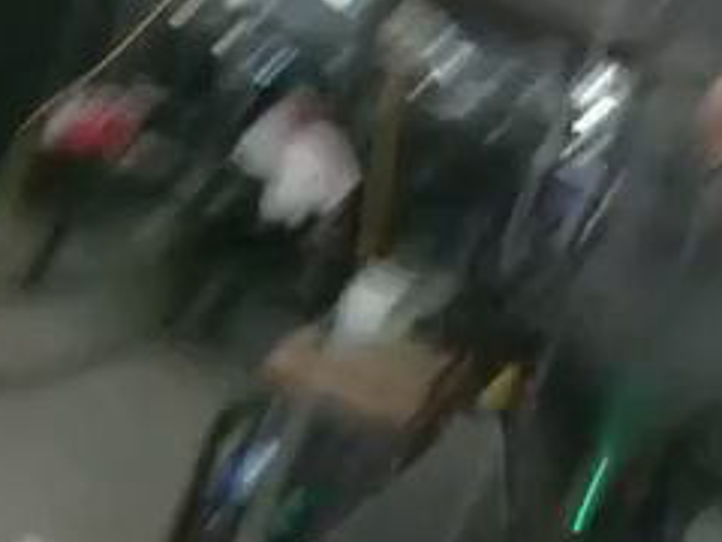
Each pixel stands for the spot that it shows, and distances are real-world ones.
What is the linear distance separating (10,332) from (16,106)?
4.099 ft

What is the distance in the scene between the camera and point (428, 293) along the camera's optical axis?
7.647ft

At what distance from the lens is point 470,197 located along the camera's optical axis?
4.404 metres

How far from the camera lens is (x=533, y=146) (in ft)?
14.074

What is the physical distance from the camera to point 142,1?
4812 millimetres

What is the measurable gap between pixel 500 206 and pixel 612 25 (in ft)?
3.041

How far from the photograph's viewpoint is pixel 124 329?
4910 mm

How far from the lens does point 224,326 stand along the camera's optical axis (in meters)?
4.812

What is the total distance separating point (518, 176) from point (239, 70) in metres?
1.381

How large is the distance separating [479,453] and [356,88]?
14.666 feet

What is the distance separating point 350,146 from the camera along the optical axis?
4512 mm

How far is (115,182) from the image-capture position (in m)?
4.944

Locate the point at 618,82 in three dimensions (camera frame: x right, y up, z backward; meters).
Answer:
(1.122, 0.819, -4.127)

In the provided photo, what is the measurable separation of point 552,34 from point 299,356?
2590 millimetres

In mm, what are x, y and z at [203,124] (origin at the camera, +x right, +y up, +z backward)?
(-703, 677, -4754)

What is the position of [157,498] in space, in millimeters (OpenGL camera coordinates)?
(-636, -738, -3311)

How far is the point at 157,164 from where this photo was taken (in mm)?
4847

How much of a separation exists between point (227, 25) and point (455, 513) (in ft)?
15.636
